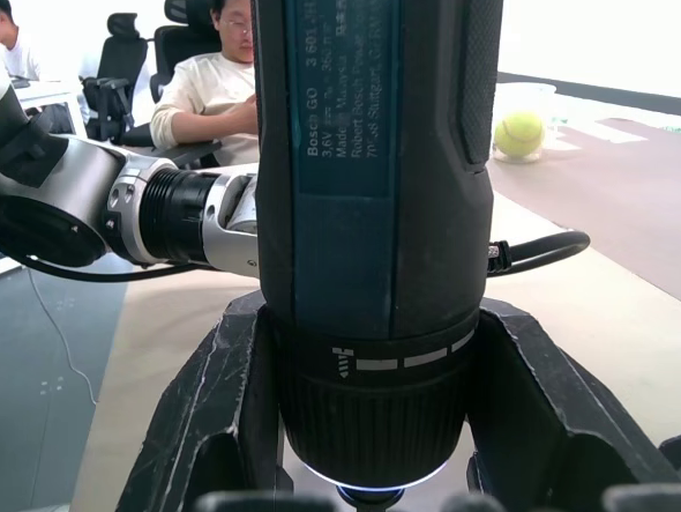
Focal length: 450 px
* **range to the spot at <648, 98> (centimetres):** 82
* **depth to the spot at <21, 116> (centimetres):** 25
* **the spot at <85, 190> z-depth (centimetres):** 26
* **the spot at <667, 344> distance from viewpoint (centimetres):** 28
